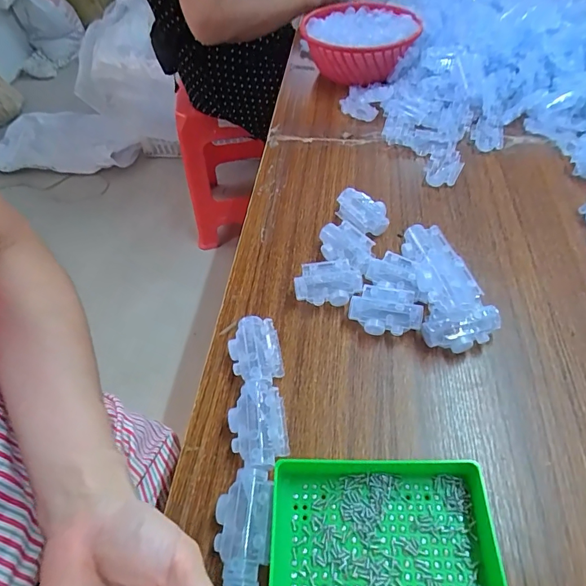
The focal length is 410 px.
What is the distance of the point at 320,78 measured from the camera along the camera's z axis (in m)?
0.697

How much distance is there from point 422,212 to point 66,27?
2264 mm

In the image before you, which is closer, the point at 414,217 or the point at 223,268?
the point at 414,217

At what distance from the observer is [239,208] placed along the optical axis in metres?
1.357

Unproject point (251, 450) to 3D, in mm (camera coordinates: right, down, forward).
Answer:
(-33, 124, 324)

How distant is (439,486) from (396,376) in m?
0.099

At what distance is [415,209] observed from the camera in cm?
50.5

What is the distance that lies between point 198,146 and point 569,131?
89.1 cm

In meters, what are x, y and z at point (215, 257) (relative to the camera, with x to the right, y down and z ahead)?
(-0.290, -0.133, 1.544)

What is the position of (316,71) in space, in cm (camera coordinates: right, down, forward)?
(4.2, -38.8, 70.9)

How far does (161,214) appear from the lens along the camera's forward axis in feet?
5.441

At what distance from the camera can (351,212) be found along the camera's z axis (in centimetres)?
47.5

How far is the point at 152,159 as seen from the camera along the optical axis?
165.7cm

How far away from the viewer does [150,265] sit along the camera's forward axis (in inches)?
64.75

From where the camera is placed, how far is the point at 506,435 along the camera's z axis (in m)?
0.336

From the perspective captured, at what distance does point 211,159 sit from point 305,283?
1244 mm

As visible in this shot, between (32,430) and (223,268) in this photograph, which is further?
(223,268)

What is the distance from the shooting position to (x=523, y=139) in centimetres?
56.6

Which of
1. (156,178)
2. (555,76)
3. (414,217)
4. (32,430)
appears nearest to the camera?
(32,430)

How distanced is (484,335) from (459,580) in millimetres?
193

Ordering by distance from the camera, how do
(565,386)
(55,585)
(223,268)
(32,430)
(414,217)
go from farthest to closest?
(223,268)
(414,217)
(565,386)
(32,430)
(55,585)

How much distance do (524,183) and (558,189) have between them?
0.130 ft

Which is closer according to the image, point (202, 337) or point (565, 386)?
point (565, 386)
